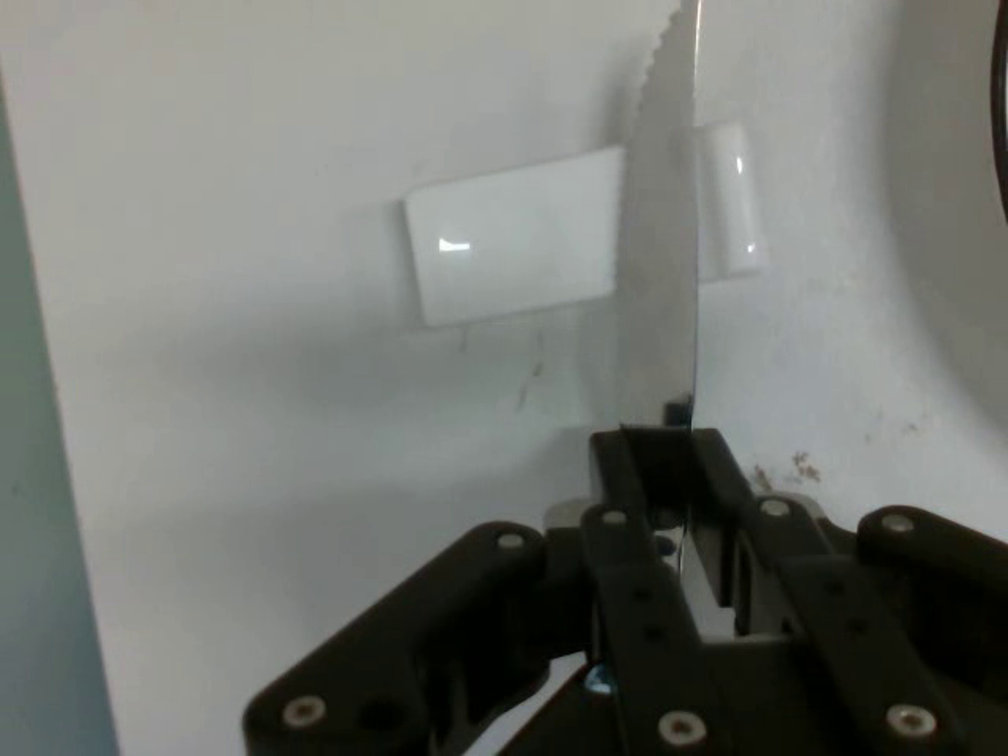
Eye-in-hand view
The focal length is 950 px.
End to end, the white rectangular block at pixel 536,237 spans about 4.4 cm.
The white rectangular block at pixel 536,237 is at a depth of 20.2 cm.
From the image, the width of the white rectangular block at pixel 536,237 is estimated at 3.0 cm.
